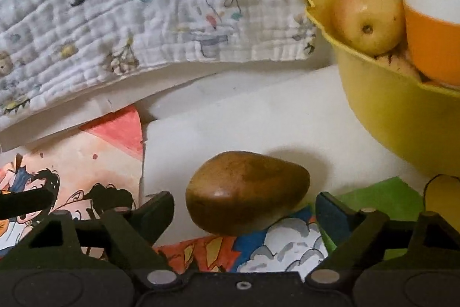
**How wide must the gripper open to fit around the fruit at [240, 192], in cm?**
About 4.7 cm across.

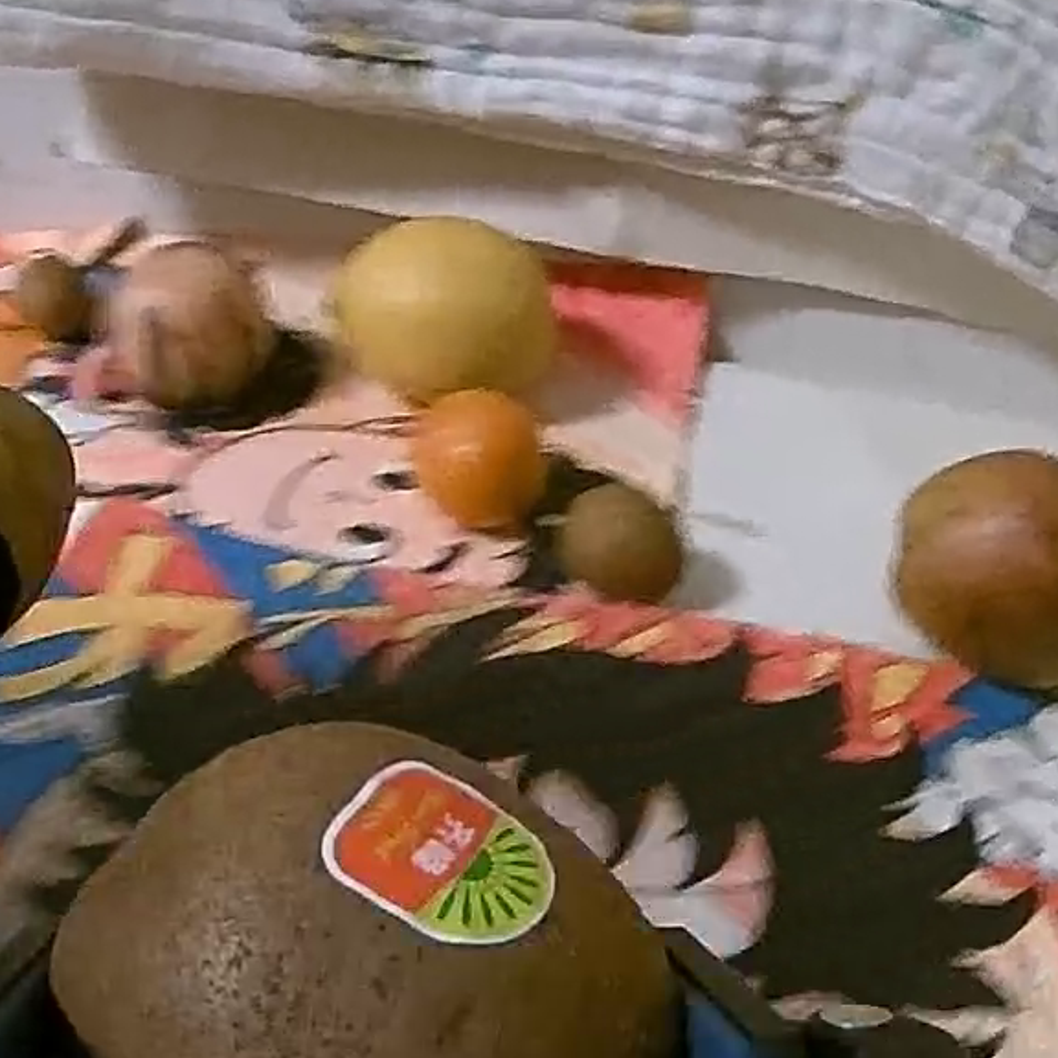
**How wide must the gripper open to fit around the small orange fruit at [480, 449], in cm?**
About 3.3 cm across.

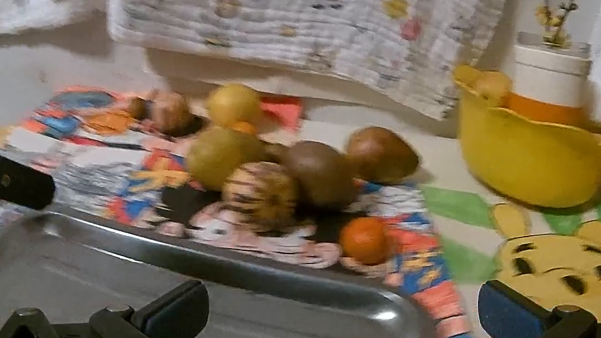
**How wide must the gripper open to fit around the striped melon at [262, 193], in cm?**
About 5.6 cm across.

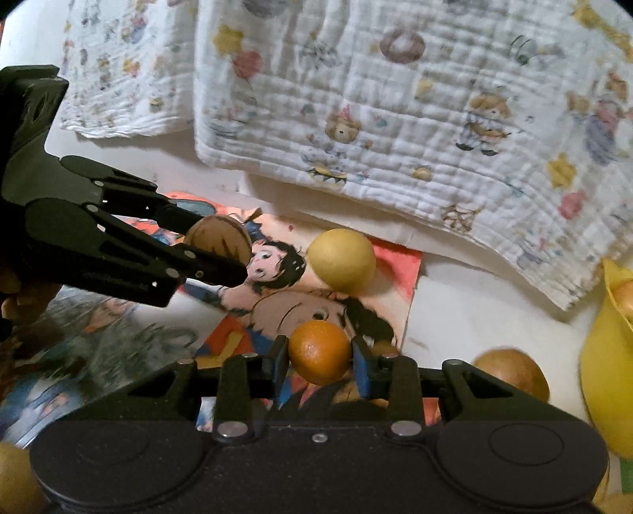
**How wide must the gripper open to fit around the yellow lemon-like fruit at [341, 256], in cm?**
About 6.2 cm across.

